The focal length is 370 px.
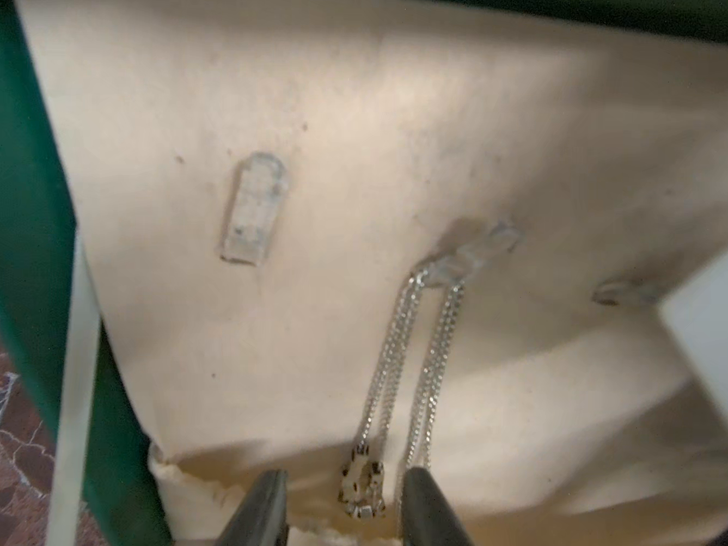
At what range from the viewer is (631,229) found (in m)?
0.078

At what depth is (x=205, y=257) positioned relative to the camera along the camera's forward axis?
7.9cm

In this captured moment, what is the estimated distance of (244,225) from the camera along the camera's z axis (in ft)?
0.247

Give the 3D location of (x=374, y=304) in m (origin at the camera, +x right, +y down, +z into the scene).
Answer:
(0.002, 0.007, 0.086)

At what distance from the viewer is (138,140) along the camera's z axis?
0.216ft

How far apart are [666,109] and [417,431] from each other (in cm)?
9.0

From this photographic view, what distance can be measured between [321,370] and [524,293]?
5.3cm

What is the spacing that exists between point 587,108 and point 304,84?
4.9cm

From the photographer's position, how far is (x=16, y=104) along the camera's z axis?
5.9 cm

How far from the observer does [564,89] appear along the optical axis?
0.214 feet

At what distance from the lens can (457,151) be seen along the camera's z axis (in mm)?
69

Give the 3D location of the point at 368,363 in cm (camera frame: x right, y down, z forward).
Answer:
(0.1, 2.2, 9.6)

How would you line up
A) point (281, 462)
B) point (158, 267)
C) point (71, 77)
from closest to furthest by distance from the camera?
point (71, 77), point (158, 267), point (281, 462)

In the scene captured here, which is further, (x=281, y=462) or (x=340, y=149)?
(x=281, y=462)

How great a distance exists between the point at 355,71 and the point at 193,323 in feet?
0.215

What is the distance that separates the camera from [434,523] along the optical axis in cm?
7.3

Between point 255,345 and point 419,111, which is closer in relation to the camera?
point 419,111

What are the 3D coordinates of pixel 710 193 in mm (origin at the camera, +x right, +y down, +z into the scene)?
(65, -14, 74)

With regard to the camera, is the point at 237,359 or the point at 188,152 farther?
the point at 237,359

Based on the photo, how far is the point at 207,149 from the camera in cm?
6.7

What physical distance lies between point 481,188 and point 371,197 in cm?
2.1

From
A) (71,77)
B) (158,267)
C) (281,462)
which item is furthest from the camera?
(281,462)
